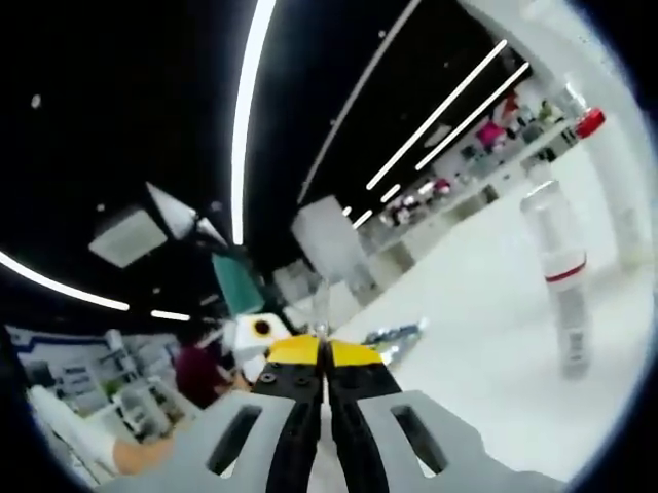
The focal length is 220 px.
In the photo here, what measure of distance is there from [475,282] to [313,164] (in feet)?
12.364

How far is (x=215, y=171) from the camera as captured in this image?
8.478 ft

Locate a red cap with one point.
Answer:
(594, 128)

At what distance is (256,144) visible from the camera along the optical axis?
2.703 metres

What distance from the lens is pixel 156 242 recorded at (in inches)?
96.62

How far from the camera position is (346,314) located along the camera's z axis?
203.6 centimetres

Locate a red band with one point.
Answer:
(563, 274)

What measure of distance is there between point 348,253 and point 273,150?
2.417m

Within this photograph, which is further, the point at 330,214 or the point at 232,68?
the point at 330,214

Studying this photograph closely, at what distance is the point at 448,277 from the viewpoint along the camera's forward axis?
41.1 centimetres

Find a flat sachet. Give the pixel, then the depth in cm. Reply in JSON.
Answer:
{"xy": [396, 334], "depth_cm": 33.6}

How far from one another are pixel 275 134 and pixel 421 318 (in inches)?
118.43

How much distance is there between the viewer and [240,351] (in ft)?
0.737

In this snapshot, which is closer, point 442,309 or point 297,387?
point 297,387

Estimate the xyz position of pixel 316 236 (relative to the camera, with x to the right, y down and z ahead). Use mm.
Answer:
(-235, -170, 4522)

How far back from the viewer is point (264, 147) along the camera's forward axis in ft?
9.298

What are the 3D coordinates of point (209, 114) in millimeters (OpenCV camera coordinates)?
(-1275, -1409, 1795)

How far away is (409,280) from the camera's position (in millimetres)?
614

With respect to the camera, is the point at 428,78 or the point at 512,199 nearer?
the point at 512,199

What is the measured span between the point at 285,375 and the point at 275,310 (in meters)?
0.890
